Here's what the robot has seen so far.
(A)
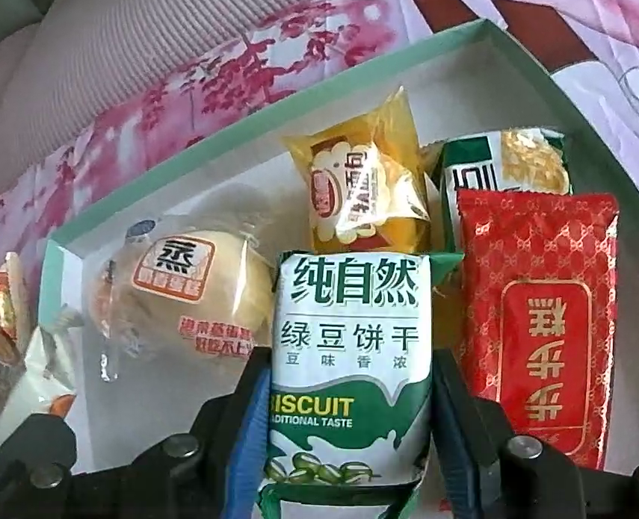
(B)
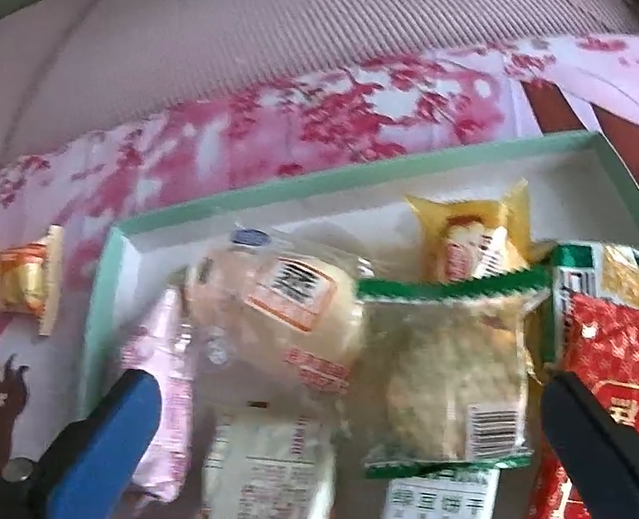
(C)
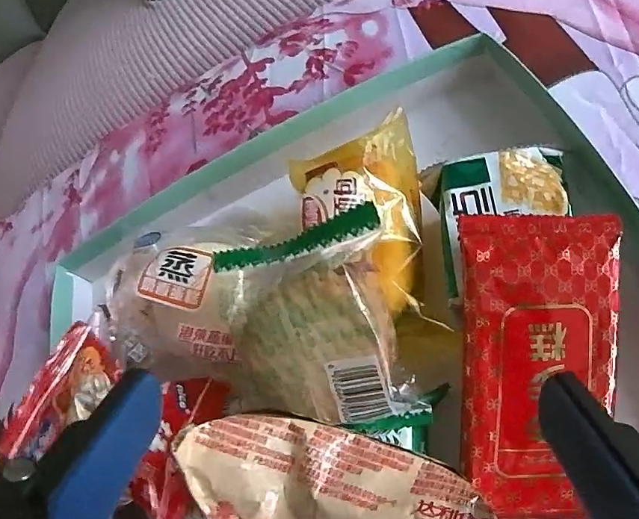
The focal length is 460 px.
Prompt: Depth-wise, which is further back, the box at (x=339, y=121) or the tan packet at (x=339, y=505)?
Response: the box

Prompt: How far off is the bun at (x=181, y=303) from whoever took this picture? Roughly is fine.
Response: about 183 millimetres

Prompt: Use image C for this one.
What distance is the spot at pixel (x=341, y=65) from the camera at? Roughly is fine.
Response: about 270 millimetres

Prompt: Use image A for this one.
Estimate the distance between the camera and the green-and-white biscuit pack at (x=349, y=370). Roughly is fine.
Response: about 111 millimetres

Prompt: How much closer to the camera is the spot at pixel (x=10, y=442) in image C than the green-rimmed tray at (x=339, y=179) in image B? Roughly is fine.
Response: 98 millimetres

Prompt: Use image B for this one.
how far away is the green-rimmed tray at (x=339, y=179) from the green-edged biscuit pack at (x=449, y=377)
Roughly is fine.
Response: about 133 millimetres

